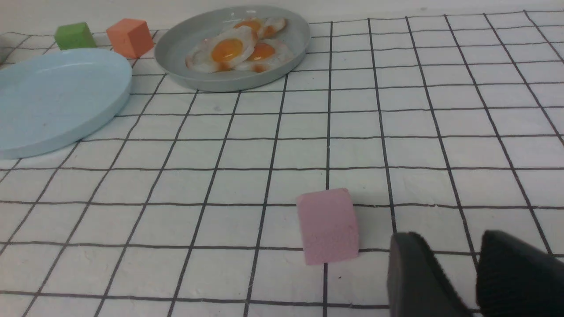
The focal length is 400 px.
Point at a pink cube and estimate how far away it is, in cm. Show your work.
Pixel: (326, 210)
Endpoints: (323, 191), (334, 261)
Apparent size = sqrt((334 - 323)^2 + (261 - 191)^2) = 71 px
Actual size: about 4.7 cm
Distance from the camera = focal length * actual size / apparent size = 400 * 4.7 / 71 = 26.5 cm
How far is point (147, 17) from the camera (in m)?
0.57
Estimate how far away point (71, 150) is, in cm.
38.6
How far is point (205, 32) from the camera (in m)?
0.53
